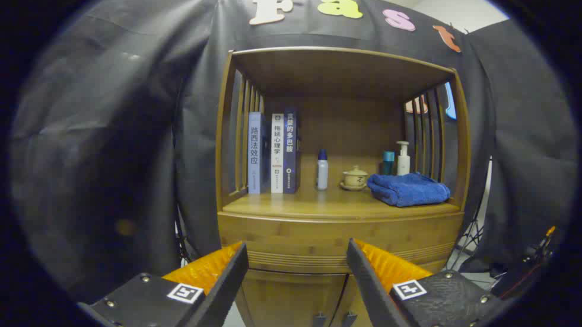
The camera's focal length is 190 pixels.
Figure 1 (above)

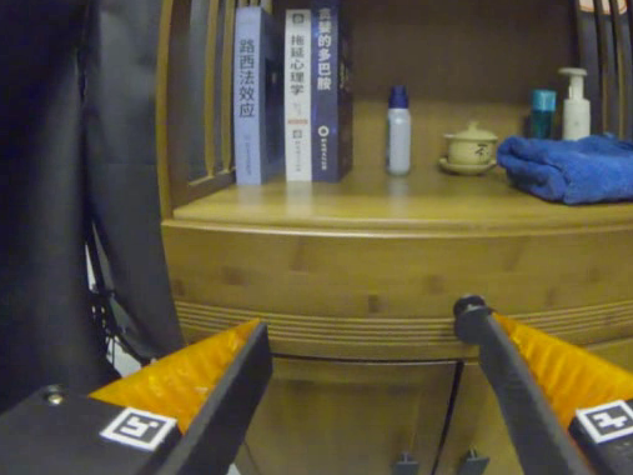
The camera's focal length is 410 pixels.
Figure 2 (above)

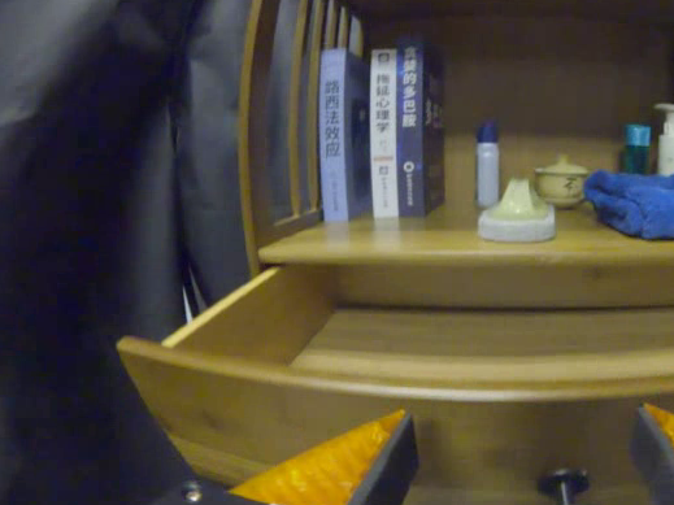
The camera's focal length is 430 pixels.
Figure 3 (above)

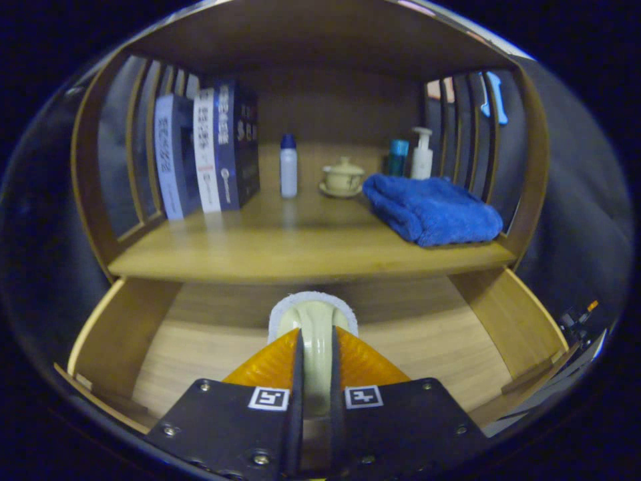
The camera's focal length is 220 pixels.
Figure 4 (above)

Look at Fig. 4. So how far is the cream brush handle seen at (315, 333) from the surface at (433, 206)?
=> 20.5 centimeters
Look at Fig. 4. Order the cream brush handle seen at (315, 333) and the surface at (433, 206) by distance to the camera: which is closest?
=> the cream brush handle seen at (315, 333)
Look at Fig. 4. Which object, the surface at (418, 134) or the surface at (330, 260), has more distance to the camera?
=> the surface at (418, 134)
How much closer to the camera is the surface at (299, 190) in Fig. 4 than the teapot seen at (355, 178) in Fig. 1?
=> 9.2 centimeters
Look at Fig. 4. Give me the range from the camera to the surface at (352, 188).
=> 38.9 centimeters
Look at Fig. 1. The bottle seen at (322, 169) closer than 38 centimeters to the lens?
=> nope
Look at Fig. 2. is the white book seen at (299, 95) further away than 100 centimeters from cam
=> nope
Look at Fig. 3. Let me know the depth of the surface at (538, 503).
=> 16.6 centimeters
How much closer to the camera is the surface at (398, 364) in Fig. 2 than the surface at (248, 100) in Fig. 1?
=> 13.7 centimeters
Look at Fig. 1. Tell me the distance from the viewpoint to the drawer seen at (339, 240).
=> 32.3 centimeters
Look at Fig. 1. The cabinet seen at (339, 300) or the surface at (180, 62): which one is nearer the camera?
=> the cabinet seen at (339, 300)
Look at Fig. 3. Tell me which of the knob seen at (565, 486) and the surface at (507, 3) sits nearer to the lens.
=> the knob seen at (565, 486)
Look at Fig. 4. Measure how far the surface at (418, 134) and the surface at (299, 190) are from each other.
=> 30.9 centimeters
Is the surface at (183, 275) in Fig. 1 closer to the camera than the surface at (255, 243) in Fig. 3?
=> yep
